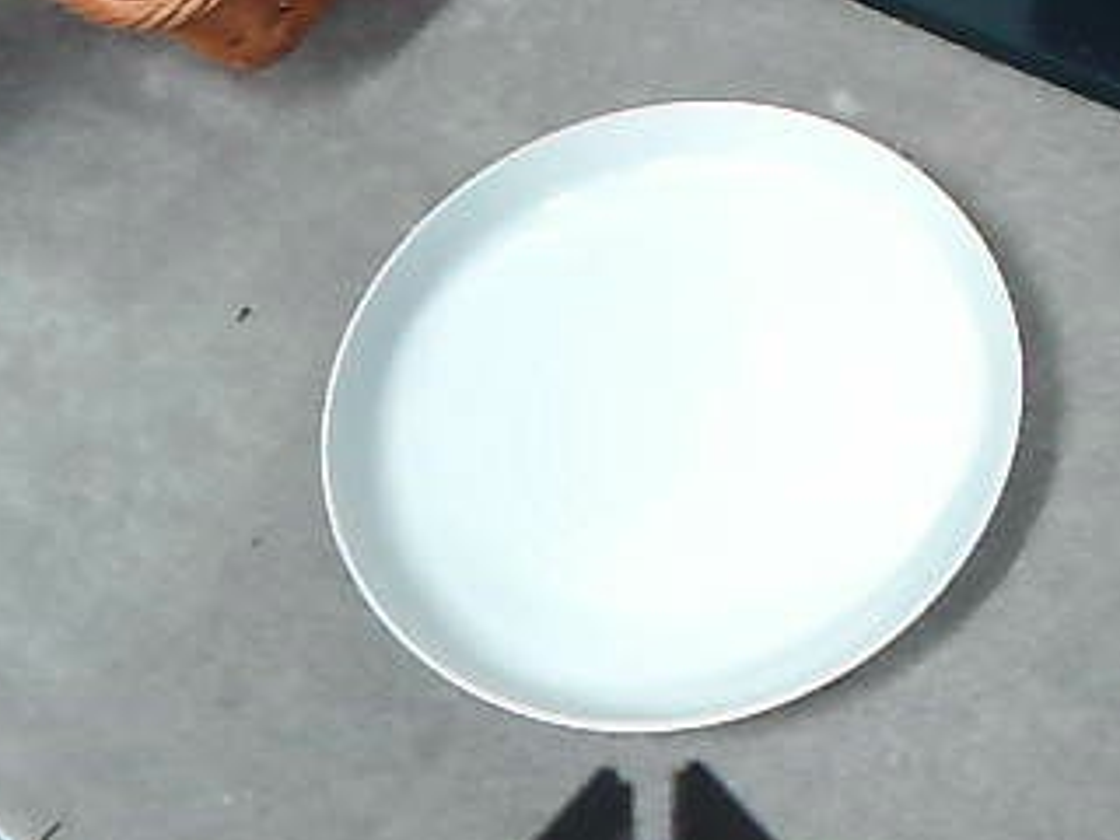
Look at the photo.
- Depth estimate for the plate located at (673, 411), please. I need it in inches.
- About 16.6in
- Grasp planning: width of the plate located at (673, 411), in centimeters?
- About 18.4cm
